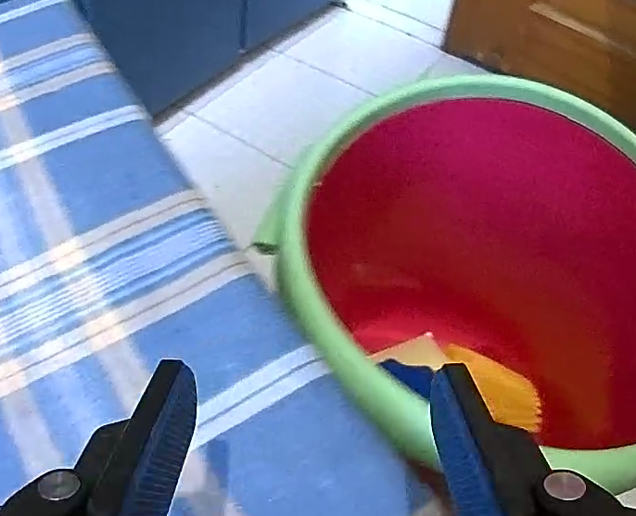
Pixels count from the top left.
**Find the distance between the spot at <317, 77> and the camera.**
47.7 inches.

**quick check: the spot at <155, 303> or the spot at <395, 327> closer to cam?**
The spot at <155, 303>.

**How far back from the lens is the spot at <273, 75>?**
47.3 inches.

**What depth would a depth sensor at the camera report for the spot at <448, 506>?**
6.6 inches.

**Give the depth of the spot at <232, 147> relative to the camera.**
41.4 inches.

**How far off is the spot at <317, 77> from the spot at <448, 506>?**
45.2 inches.

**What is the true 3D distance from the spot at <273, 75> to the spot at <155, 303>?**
42.6 inches.

